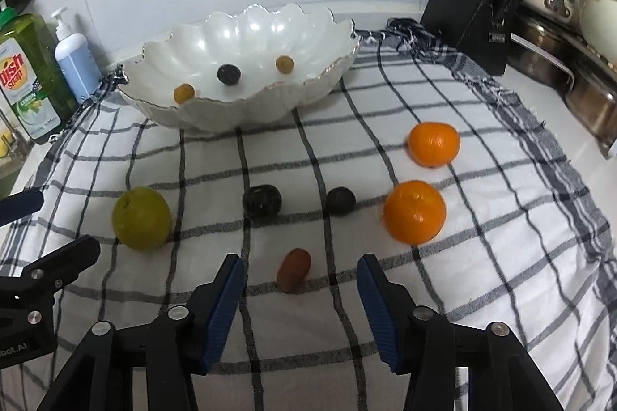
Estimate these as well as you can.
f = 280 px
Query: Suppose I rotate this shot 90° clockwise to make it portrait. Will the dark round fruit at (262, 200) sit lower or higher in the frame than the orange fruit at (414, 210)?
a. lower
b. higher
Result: b. higher
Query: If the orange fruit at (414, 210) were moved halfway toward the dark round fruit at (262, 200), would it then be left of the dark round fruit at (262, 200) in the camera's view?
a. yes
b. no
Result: b. no
